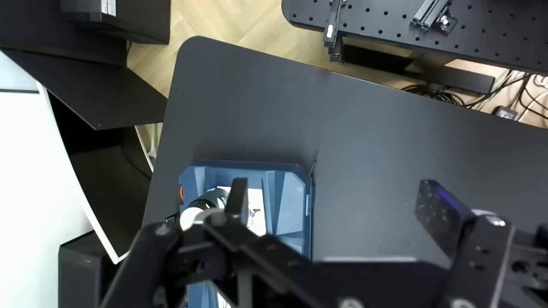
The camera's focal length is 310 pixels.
* **bench (x, y):** (248,111)
* **d(the spot at (145,179), the spot at (30,23)):** 0.79 meters.
* **distance camera to the spot at (459,90):** 1.03 meters.
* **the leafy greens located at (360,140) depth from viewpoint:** Leafy greens not found.
